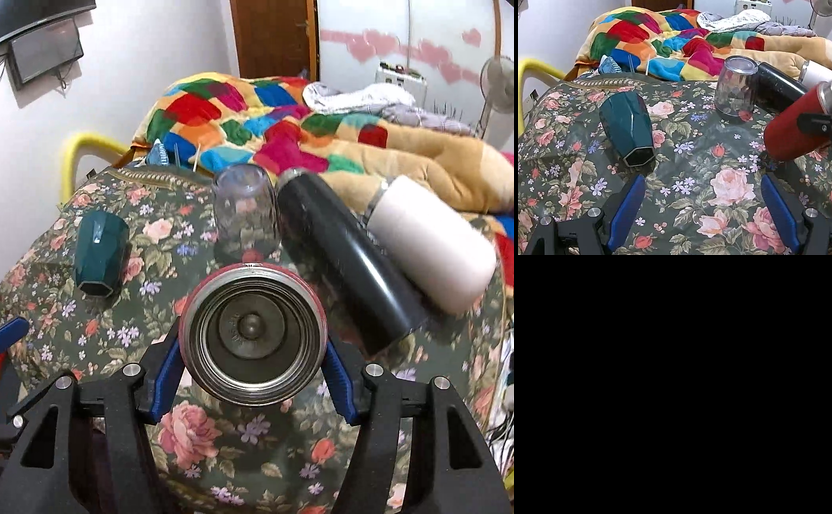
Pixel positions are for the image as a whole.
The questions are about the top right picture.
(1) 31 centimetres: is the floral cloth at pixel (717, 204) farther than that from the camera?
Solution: nope
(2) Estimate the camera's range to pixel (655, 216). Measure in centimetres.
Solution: 20.3
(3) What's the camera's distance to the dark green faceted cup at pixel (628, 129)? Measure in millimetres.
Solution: 224
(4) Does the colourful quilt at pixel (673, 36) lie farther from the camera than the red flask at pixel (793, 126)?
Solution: yep
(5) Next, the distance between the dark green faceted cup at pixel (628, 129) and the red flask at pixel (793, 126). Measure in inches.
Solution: 7.3
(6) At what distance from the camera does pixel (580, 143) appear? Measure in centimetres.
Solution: 31.8
